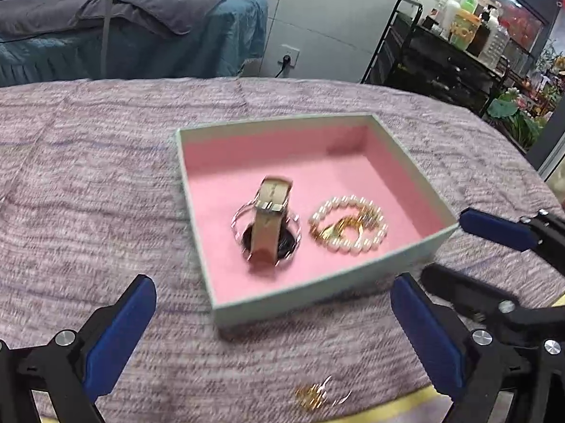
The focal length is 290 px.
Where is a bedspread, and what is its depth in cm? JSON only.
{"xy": [32, 201], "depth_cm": 19.0}
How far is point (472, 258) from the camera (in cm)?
23.9
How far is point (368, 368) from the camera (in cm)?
16.4
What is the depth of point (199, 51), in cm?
73.4
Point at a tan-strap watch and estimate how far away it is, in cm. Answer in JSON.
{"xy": [271, 203], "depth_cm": 17.6}
